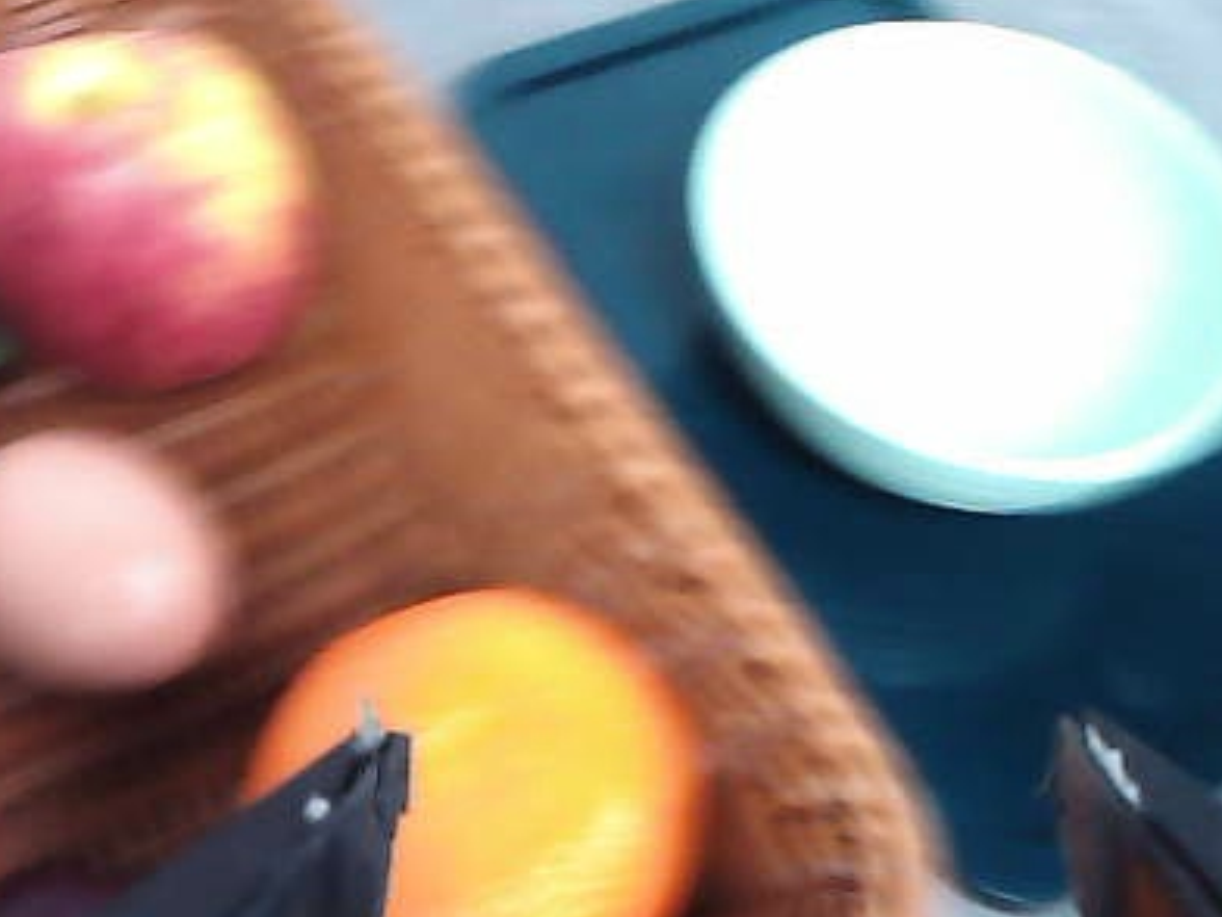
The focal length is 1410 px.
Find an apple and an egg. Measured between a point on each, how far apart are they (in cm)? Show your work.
Apple: at (126, 191), depth: about 28.0 cm
Egg: at (85, 562), depth: about 26.7 cm
Difference across the image: about 7.2 cm
Depth difference = 28.0 - 26.7 = 1.3 cm
Total distance = sqrt(difference across the image^2 + depth difference^2) = sqrt(7.2^2 + 1.3^2) = 7.3 cm
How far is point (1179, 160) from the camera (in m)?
0.37
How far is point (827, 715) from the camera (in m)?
0.26
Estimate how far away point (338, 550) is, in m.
0.32
